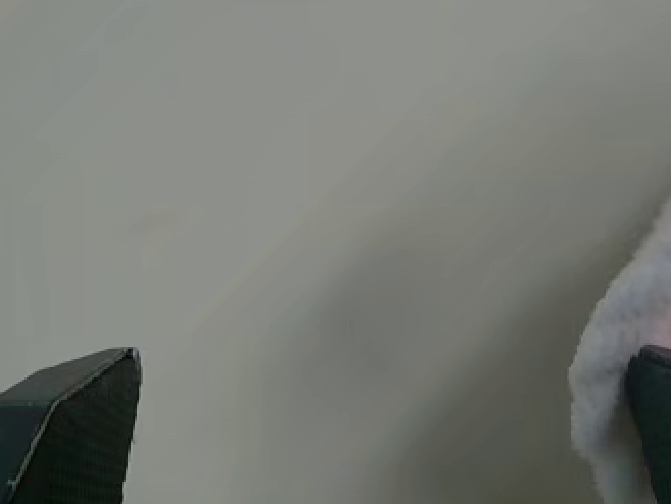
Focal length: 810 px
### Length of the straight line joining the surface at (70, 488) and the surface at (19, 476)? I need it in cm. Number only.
1.1

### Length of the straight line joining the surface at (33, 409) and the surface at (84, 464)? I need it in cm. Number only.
1.1

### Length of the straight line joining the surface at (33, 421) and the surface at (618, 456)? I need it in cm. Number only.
7.0

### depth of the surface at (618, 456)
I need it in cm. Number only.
10.0

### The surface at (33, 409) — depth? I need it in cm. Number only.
7.3

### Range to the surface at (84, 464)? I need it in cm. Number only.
8.1

